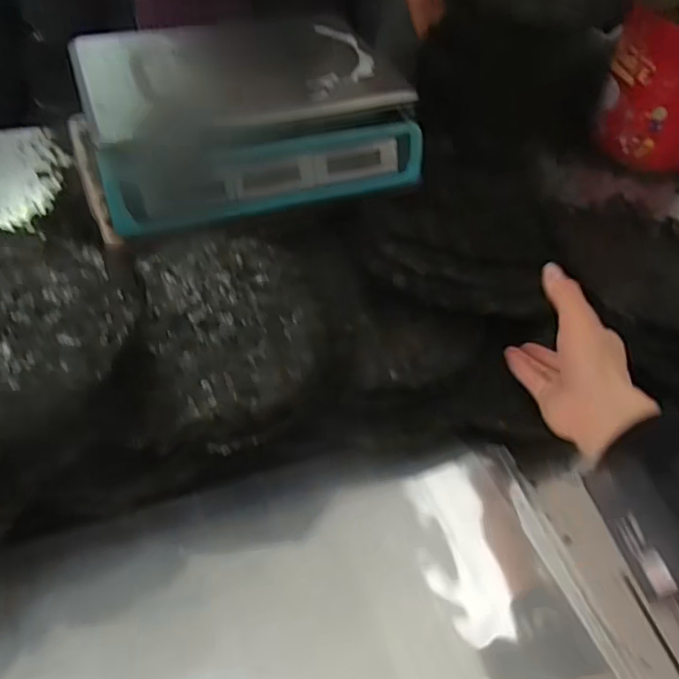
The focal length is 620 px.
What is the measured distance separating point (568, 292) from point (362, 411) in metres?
0.176

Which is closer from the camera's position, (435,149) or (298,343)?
(298,343)

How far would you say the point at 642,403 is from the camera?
0.373m

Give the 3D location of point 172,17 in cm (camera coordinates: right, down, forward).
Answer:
(-24.0, -46.3, 88.7)

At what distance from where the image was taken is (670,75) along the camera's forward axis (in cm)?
76.3

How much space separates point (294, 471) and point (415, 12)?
0.674 meters

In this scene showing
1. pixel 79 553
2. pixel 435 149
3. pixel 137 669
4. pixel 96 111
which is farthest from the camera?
pixel 435 149

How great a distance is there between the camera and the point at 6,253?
1.509ft

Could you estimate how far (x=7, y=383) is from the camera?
369mm

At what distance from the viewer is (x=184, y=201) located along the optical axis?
604 mm

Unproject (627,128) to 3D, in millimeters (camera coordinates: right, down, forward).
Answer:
(389, -285, 834)

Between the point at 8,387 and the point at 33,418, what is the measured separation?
0.034 meters

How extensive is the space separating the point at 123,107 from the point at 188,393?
33.8cm

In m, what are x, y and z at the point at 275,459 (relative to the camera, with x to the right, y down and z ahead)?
(-0.052, 0.098, 0.505)

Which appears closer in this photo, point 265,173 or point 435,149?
point 265,173

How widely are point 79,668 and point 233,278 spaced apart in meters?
0.297

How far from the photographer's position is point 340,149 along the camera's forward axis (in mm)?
639

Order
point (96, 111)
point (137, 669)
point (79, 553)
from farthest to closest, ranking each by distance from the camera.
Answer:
point (96, 111) > point (79, 553) > point (137, 669)

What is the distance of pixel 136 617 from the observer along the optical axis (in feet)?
1.420

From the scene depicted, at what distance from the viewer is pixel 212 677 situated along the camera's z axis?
407mm

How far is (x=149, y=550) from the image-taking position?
463 millimetres

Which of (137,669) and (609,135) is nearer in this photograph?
(137,669)

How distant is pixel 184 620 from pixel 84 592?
0.245 ft
